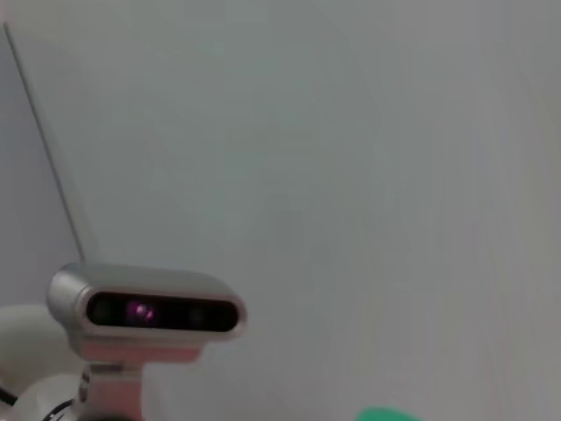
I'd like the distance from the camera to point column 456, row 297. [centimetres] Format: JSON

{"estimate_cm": 77.2}

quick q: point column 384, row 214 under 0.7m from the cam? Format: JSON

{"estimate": false}

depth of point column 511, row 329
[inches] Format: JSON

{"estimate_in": 28.6}

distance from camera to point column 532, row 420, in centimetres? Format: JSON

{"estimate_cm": 73.1}

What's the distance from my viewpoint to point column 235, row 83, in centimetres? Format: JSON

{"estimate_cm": 102.4}

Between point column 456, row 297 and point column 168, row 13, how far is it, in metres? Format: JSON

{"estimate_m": 0.632}

